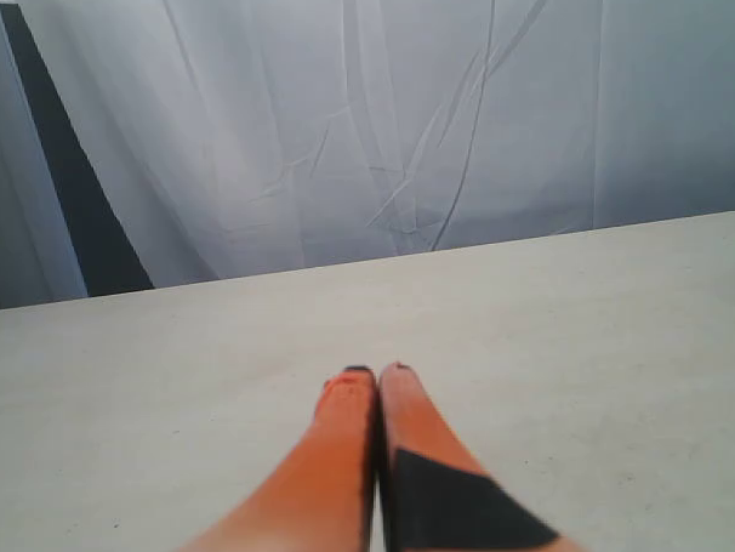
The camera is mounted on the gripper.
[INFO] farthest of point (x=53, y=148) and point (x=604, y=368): point (x=53, y=148)
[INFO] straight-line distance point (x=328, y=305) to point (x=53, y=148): 14.9 inches
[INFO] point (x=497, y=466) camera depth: 15.9 inches
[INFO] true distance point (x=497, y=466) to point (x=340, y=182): 16.4 inches
